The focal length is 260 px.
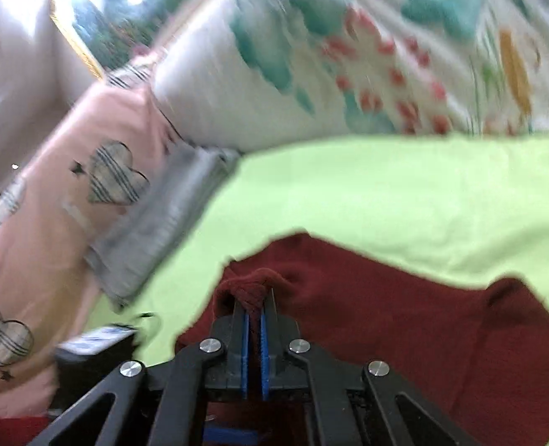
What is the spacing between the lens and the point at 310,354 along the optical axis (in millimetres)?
72

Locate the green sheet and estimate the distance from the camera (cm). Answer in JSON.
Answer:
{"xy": [401, 197], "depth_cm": 31.0}

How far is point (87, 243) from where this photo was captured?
0.568 m

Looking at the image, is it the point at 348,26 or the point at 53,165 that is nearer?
the point at 348,26

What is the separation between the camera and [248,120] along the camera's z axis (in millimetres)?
541

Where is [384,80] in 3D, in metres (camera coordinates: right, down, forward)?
(0.176, -0.222, 0.329)

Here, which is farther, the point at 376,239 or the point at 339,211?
the point at 339,211

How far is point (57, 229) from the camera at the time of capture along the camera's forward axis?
0.469 meters

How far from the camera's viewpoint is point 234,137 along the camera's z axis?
607 millimetres

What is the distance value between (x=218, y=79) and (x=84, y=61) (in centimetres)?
133.9

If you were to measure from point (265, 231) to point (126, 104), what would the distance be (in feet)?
1.967

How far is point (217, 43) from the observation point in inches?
16.28

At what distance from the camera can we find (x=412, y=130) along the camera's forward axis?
36.4 cm

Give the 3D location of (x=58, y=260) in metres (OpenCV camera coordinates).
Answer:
(-0.543, 0.093, 0.468)

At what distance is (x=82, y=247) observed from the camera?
1.799ft

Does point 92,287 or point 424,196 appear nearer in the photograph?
point 424,196

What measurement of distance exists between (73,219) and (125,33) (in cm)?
89.3

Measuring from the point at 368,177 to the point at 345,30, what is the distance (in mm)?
232
